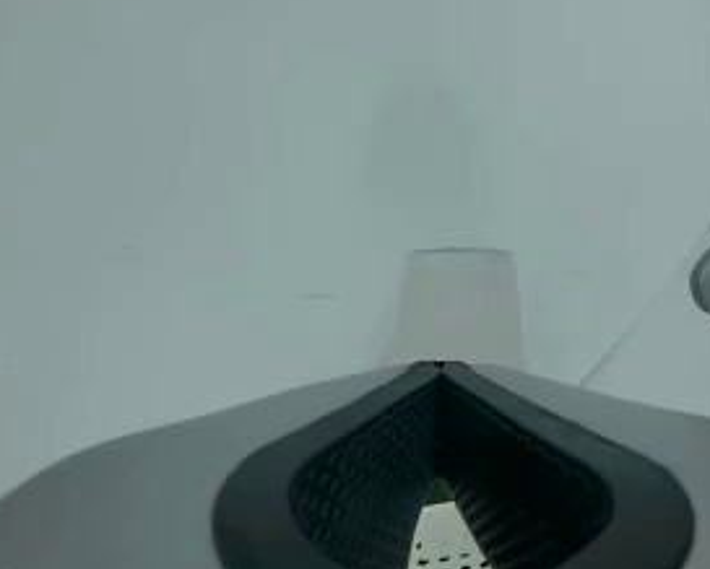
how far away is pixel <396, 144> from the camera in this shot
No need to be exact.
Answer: That's 22 inches.
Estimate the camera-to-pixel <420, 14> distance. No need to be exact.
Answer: Its depth is about 20 inches.
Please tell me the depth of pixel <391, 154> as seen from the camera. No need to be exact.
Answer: Roughly 22 inches.
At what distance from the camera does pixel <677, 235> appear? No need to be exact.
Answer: 24 inches.
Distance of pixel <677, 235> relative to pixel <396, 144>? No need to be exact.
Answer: Approximately 23 inches.
